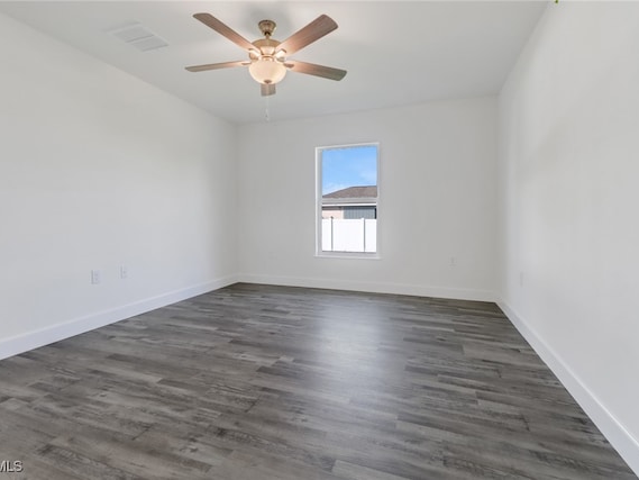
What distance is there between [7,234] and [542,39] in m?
4.18

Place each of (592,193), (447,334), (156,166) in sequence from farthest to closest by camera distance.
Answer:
1. (156,166)
2. (447,334)
3. (592,193)

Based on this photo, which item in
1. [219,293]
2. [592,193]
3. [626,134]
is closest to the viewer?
[626,134]

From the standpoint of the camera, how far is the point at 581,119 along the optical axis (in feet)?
6.16

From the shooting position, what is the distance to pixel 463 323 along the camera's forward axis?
3.33 metres

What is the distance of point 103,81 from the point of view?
308cm

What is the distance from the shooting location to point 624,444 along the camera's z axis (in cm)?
145

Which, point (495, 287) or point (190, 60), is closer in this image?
point (190, 60)

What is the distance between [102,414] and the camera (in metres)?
1.70

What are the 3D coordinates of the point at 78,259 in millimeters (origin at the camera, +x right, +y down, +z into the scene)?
(-2178, 171, 2903)

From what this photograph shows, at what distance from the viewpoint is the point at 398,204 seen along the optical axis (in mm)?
4587

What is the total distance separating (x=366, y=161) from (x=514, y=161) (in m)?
1.96

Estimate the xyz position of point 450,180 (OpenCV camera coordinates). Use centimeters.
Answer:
(167, -76, 436)

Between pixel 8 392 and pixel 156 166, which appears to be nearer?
pixel 8 392

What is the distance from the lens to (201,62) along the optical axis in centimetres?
310

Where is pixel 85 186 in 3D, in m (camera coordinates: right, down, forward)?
(-2.14, -0.49, 2.95)

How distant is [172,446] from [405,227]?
376 cm

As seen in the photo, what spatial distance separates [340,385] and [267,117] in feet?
12.4

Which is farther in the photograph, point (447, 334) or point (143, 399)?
point (447, 334)

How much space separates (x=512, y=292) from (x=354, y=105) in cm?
289

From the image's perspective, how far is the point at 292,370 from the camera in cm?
225

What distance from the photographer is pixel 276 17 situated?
2409mm

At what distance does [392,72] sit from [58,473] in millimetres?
3824
